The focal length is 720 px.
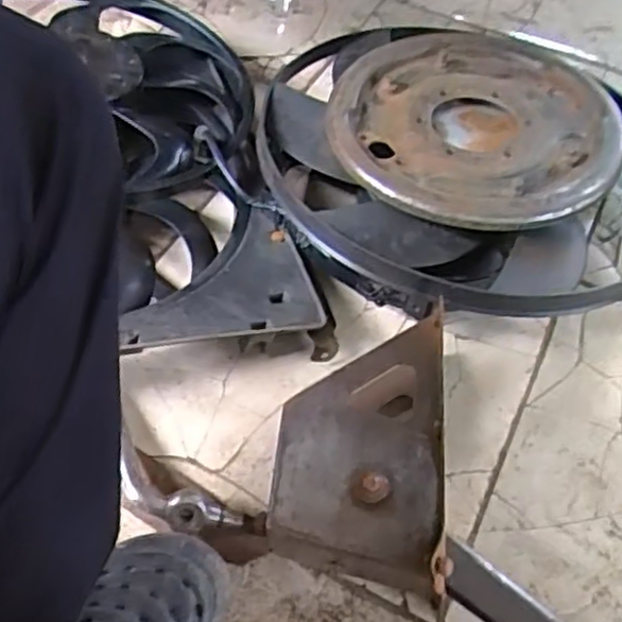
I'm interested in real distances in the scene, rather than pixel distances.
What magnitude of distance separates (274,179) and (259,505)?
30.3 centimetres

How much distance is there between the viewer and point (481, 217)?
0.622 meters

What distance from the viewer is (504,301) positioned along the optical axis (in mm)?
616

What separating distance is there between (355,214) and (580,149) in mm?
223

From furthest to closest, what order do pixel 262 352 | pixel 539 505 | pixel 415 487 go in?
pixel 262 352, pixel 539 505, pixel 415 487

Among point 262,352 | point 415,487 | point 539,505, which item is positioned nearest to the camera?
point 415,487

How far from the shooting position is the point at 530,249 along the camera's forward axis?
25.17 inches

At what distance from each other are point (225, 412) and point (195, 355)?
67mm

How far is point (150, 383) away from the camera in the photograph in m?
0.676

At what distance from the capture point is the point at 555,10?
3.022 feet

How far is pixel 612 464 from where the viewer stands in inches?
24.81

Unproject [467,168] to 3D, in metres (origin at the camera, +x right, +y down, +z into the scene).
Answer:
(0.146, -0.133, 0.672)

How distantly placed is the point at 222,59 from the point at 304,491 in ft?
1.684

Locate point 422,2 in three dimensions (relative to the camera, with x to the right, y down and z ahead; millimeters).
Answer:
(149, -410, 955)

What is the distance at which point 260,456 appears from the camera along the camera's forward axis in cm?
63.7

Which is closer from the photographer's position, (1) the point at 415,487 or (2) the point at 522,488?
(1) the point at 415,487

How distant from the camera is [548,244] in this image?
64.5 centimetres

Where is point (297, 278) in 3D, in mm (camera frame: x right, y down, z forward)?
(-13, -31, 698)

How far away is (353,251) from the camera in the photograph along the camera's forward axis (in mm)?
644

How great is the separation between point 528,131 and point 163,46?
41.6 cm

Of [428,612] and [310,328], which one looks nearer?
[428,612]

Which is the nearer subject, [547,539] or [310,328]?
[547,539]

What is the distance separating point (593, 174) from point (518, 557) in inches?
13.27
